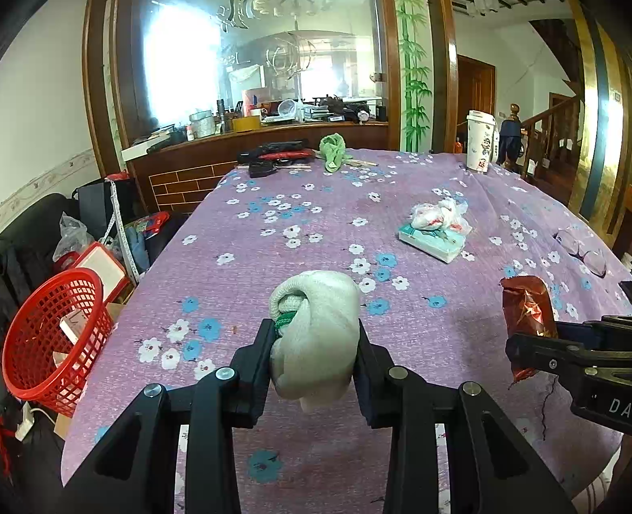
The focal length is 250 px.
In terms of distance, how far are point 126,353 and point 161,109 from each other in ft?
4.323

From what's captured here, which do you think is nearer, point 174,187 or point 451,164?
point 451,164

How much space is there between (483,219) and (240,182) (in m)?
0.496

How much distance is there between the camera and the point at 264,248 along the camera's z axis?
304mm

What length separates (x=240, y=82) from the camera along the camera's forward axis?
2.810 feet

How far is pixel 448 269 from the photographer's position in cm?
25.5

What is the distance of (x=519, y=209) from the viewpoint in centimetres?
37.6

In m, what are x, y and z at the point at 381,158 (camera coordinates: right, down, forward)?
(0.193, -0.287, 0.666)

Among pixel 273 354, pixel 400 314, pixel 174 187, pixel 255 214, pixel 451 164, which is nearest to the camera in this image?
pixel 273 354

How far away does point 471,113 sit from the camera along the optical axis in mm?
517

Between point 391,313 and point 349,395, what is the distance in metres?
0.087

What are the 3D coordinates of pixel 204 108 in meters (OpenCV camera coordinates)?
(-0.523, -0.705, 0.928)

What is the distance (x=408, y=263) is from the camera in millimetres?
267

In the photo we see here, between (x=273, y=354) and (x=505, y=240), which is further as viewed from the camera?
(x=505, y=240)

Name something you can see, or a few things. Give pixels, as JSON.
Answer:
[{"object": "glass partition", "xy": [248, 74]}]

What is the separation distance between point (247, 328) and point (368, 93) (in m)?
1.062

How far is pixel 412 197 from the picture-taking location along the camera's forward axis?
1.398 feet

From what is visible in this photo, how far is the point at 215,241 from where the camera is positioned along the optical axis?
327mm
